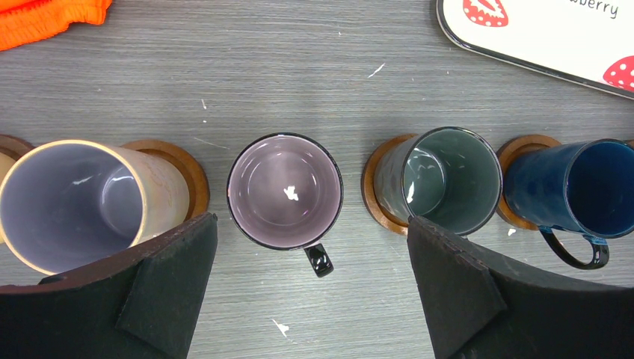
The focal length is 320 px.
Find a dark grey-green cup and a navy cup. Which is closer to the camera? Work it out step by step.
Dark grey-green cup: at (439, 172), depth ≈ 35.2 cm
Navy cup: at (544, 187), depth ≈ 30.3 cm
Comparison: 30.3 < 35.2
Closer: navy cup
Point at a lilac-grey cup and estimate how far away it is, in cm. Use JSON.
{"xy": [285, 186], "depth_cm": 33.3}
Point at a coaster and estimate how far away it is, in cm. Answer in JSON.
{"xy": [527, 143], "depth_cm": 36.4}
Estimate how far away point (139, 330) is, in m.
0.085
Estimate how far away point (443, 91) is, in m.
0.361
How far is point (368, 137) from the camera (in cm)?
35.0
